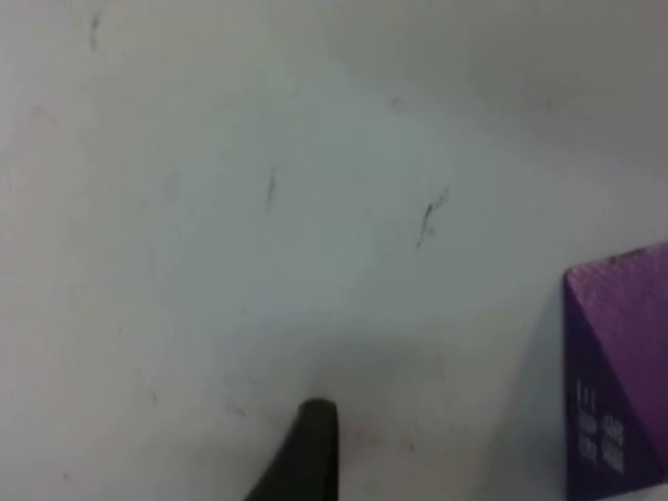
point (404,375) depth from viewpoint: 0.123m.
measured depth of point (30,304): 0.099m.
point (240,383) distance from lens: 0.114m.
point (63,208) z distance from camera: 0.095m.
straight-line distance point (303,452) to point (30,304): 0.048m.
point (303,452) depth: 0.092m.
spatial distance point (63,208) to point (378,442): 0.073m.
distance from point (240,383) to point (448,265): 0.043m.
